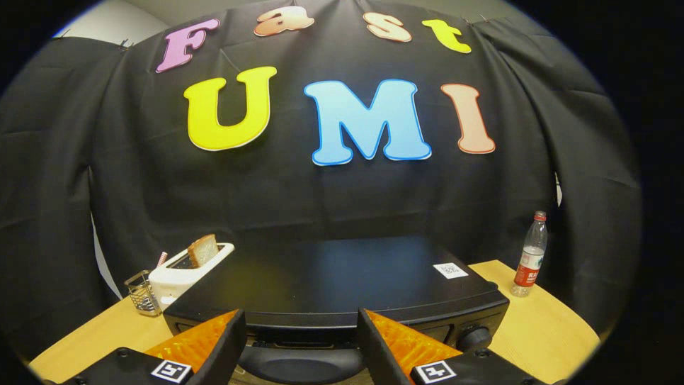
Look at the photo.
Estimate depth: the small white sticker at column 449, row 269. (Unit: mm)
213 mm
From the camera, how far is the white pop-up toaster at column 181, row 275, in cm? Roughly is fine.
25 cm
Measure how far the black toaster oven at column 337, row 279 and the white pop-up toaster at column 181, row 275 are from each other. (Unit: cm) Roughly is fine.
23 cm
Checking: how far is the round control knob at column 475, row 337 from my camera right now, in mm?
133 mm
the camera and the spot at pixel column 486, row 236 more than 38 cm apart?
yes
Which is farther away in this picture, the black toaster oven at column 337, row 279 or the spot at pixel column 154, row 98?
the spot at pixel column 154, row 98
